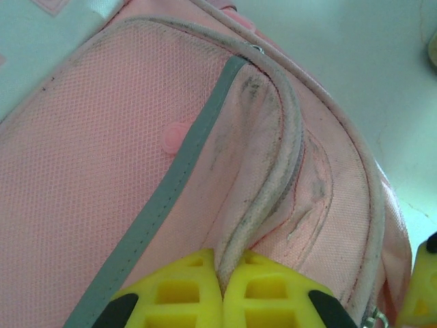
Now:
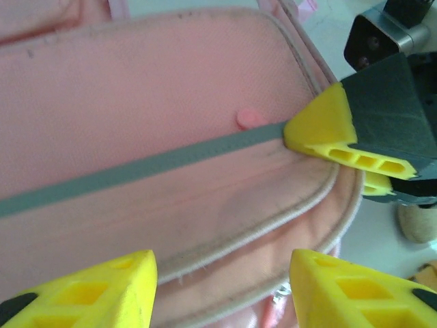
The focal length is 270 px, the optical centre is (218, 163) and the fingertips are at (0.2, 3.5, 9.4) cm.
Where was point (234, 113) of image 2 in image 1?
[161, 146]
